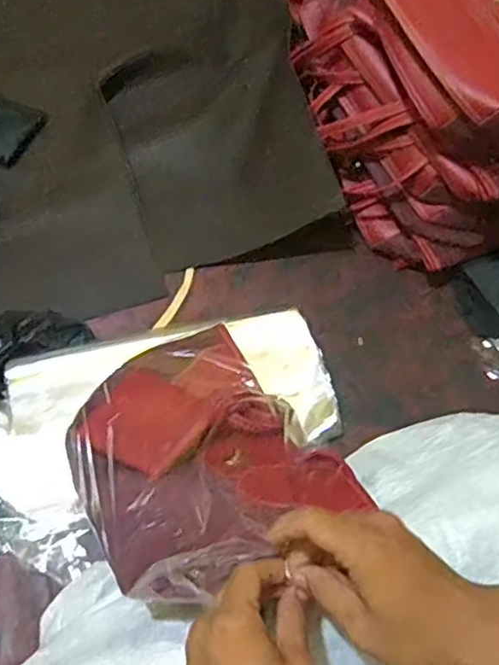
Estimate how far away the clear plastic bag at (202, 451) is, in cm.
60.3
